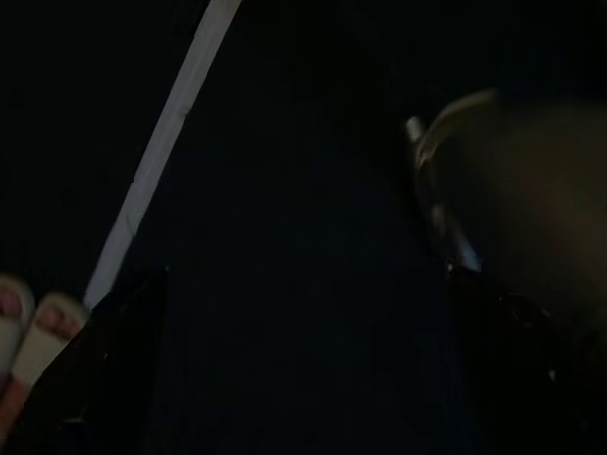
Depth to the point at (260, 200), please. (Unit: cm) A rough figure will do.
Approximately 43 centimetres
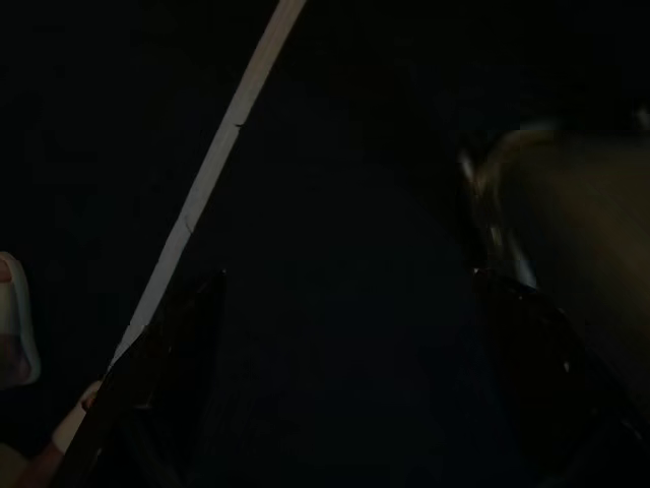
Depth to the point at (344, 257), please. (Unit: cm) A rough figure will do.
Approximately 43 centimetres
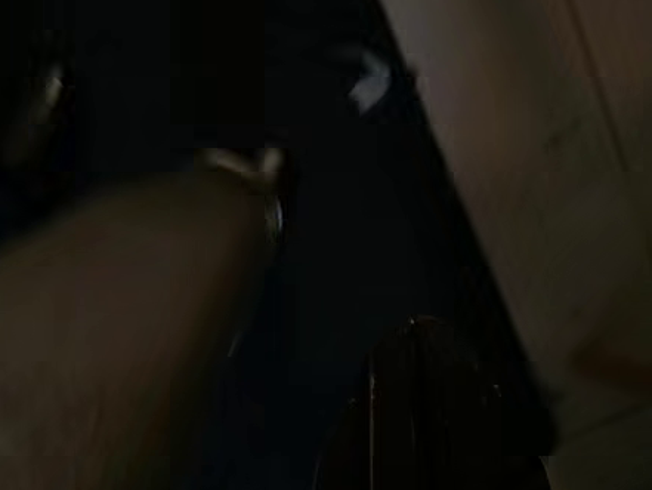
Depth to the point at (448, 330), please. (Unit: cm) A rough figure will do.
Approximately 9 centimetres
